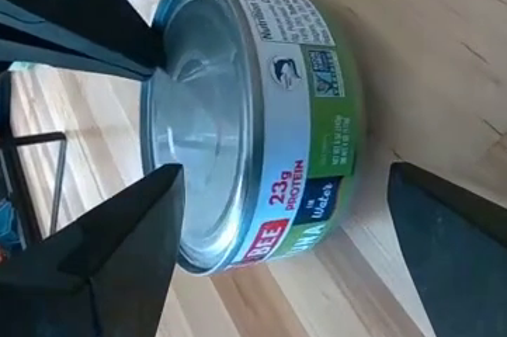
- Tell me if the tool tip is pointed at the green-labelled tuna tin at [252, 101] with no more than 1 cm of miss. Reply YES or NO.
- NO
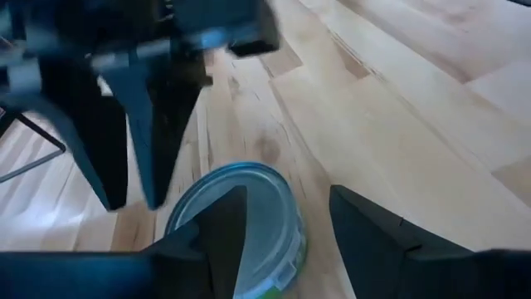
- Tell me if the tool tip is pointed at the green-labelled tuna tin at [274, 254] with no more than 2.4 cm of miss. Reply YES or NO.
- NO
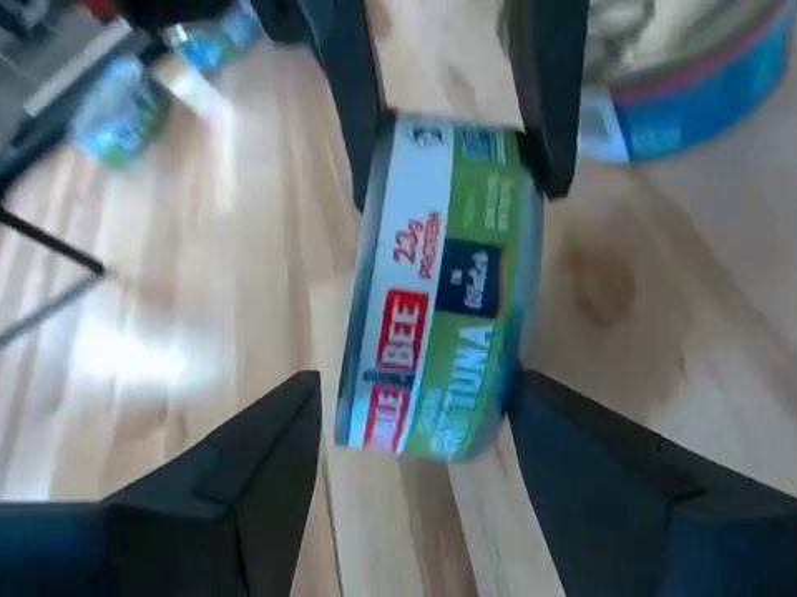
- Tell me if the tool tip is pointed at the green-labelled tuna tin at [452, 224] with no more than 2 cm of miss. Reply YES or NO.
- NO
